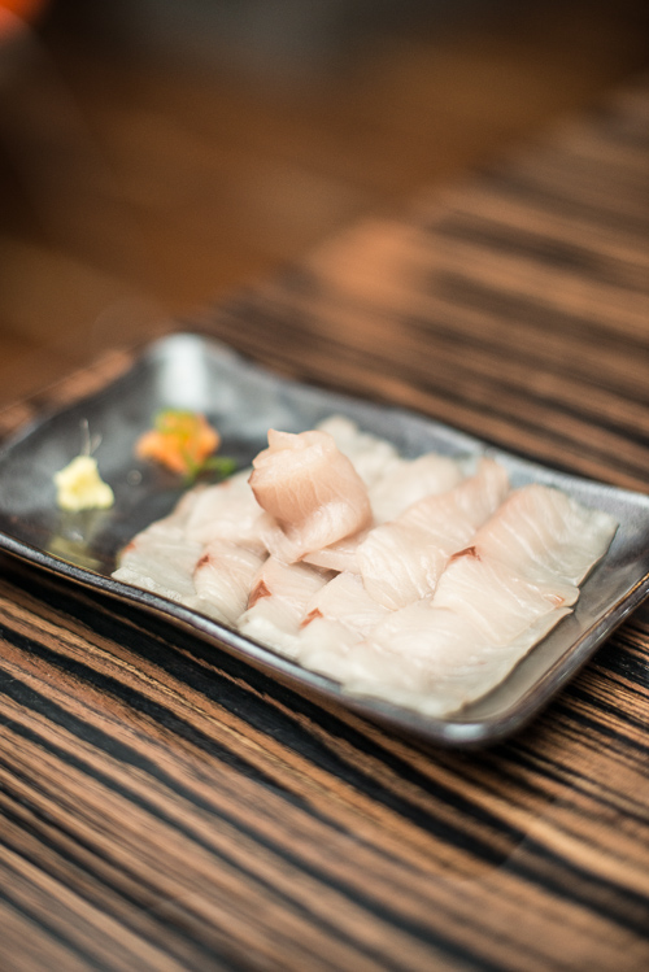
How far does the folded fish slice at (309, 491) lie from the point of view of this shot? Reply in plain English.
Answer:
The folded fish slice at (309, 491) has a depth from the camera of 44.7 centimetres.
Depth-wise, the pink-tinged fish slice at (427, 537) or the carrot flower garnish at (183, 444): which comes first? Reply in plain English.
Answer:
Comparing how far the pink-tinged fish slice at (427, 537) and the carrot flower garnish at (183, 444) are from the camera, the nearer is the pink-tinged fish slice.
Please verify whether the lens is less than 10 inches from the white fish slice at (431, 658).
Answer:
no
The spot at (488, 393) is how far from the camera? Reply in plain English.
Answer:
The distance between the lens and the spot at (488, 393) is 56.8 centimetres.
